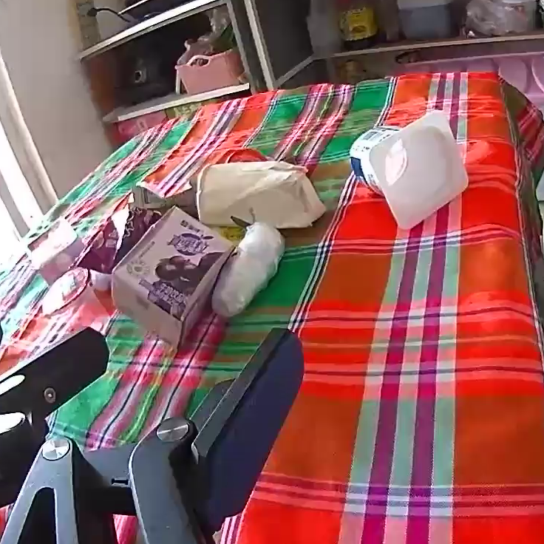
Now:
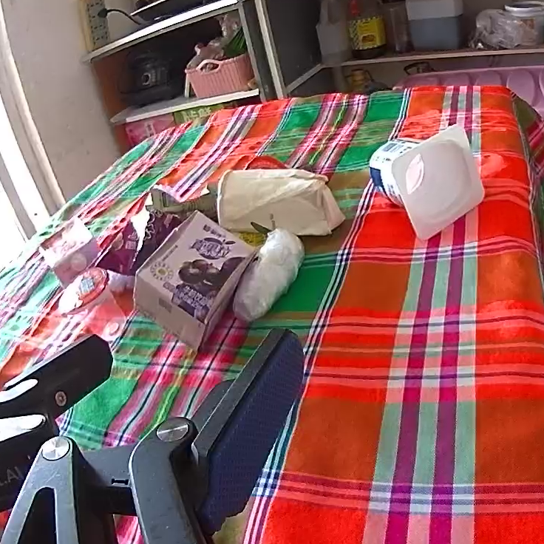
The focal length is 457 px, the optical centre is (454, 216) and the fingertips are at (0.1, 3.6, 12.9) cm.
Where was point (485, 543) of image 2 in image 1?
out of view
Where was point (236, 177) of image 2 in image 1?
[216, 171]
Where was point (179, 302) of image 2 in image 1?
[156, 300]
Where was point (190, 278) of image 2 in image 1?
[167, 275]
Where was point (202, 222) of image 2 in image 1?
[179, 217]
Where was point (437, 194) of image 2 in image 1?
[419, 183]
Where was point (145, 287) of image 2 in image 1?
[122, 286]
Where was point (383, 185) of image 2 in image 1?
[364, 175]
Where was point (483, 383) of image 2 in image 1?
[463, 379]
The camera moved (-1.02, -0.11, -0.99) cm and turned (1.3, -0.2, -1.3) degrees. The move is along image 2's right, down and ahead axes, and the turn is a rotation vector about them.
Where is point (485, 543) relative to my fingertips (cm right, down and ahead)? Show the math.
Same point in image 1: out of view, so can't triangulate
Estimated depth ≈ 13.9 cm
Right of the camera ≈ 1.2 cm
Down from the camera ≈ 12.3 cm
From the fingertips = (right, down, depth) − fingertips = (1.2, 12.3, 13.9) − (0.1, 3.6, 12.9) = (1.1, 8.7, 1.0) cm
If I closed now, would that point be between the fingertips? no
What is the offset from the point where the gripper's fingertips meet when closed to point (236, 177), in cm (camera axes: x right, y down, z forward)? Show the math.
Same point in image 1: (216, 171)
Lens distortion: too large to triangulate
Estimated depth ≈ 30.7 cm
Right of the camera ≈ -16.0 cm
Down from the camera ≈ -2.9 cm
From the fingertips = (right, down, depth) − fingertips = (-16.0, -2.9, 30.7) − (0.1, 3.6, 12.9) = (-16.1, -6.5, 17.8) cm
If I closed now, would that point be between the fingertips? no
